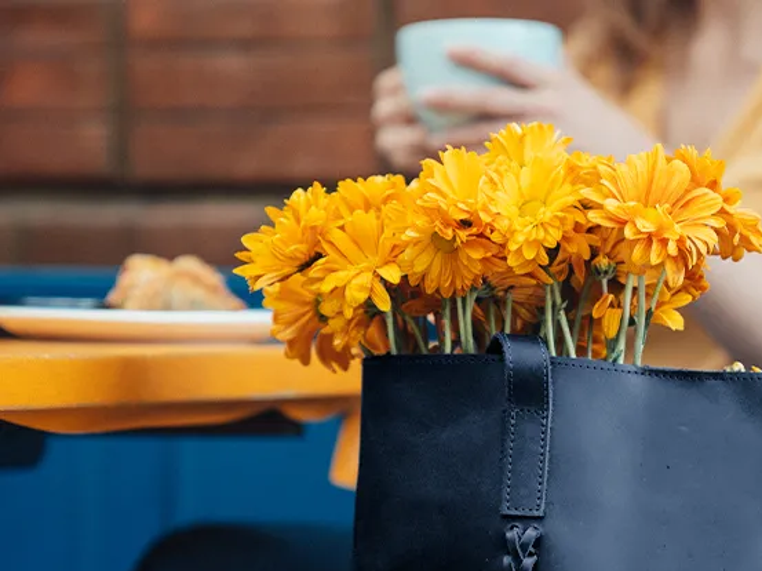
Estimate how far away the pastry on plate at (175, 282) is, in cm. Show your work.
Opposite edges: (105, 299), (244, 303)
Real span ≈ 9.3 cm
Apparent span = √((244 - 105)² + (303 - 299)²) = 139 px
Focal length ≈ 4340 px
Distance = focal length · real span / apparent span = 4340 · 9.3 / 139 = 290.4 cm
